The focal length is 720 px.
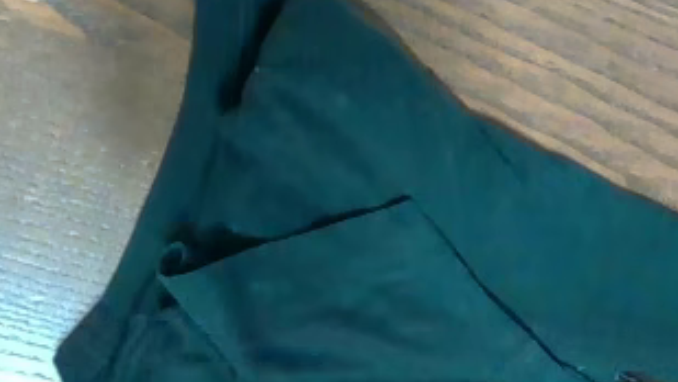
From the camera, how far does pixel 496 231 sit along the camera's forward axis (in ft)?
1.02

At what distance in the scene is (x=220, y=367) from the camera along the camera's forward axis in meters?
0.28

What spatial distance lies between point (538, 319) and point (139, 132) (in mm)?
184

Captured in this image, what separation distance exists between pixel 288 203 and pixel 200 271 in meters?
0.04

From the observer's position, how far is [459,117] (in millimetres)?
306

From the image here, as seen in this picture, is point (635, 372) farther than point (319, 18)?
Yes

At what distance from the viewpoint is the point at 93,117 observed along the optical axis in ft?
0.87

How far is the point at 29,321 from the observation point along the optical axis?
0.26m

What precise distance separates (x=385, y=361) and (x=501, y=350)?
0.05 m

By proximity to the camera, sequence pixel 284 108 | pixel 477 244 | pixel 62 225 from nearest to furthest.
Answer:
pixel 62 225
pixel 284 108
pixel 477 244

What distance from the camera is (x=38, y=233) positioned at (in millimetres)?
258

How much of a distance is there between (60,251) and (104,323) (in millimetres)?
32

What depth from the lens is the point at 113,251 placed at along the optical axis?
0.873 feet

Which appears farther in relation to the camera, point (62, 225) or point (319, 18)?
point (319, 18)

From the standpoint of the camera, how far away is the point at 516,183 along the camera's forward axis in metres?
0.31

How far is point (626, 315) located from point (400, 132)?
0.13m

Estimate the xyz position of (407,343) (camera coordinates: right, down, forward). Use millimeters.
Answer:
(27, 62, 299)

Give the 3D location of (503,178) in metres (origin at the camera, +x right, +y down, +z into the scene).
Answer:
(0.069, -0.005, 0.312)

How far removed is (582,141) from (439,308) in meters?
0.10

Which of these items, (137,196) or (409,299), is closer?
(137,196)

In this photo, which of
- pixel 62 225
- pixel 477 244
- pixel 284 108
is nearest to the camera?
pixel 62 225

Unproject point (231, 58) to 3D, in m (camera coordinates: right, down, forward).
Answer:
(-0.043, -0.053, 0.280)

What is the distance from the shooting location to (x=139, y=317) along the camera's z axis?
26.8 cm
